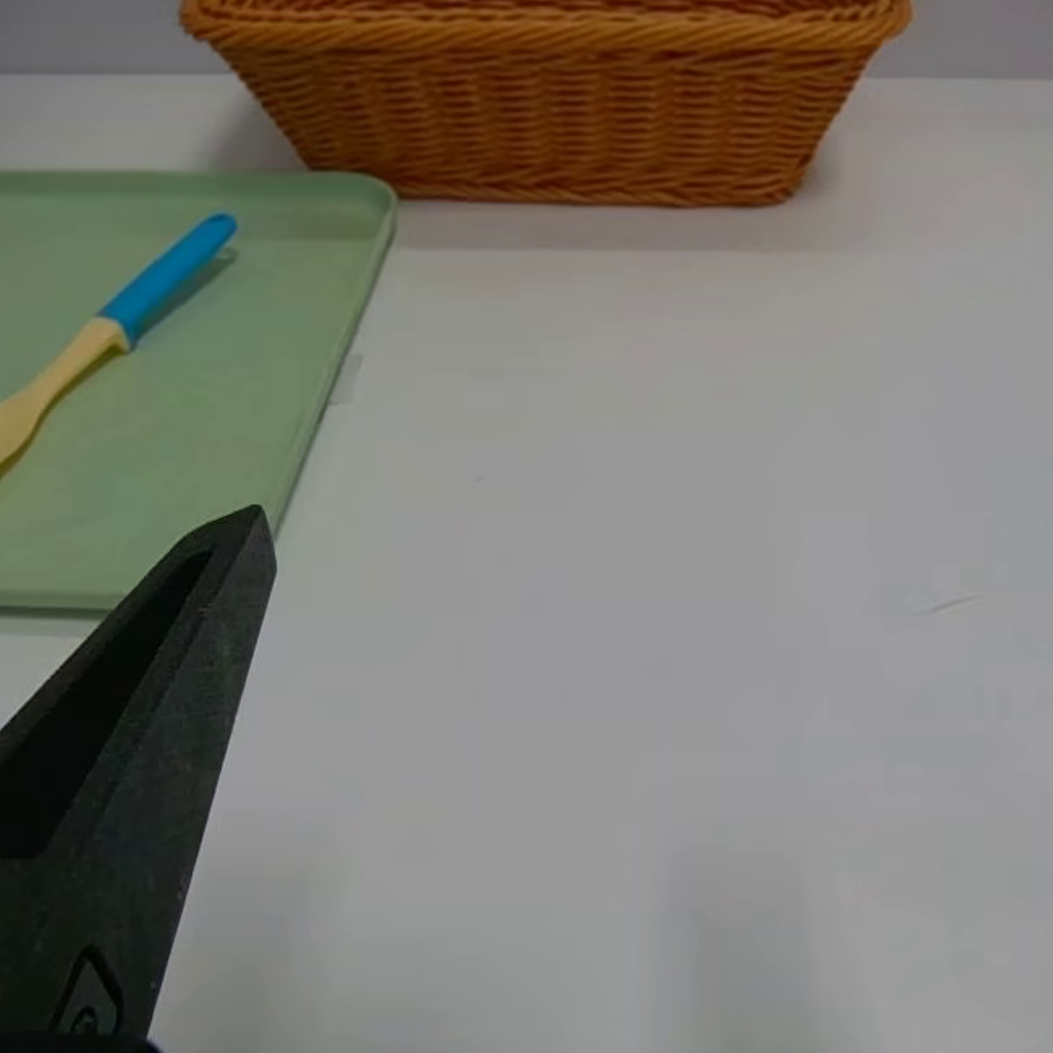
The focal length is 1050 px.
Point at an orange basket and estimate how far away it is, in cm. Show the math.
Location: (487, 97)
Endpoints: (257, 100), (845, 100)
Size in pixels = 845 - 257 = 588 px
Actual size ≈ 24.5 cm
Depth = focal length · actual size / size in pixels = 1050 · 24.5 / 588 = 43.8 cm
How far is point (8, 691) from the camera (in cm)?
27.9
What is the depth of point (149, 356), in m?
0.388
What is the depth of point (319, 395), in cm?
35.6
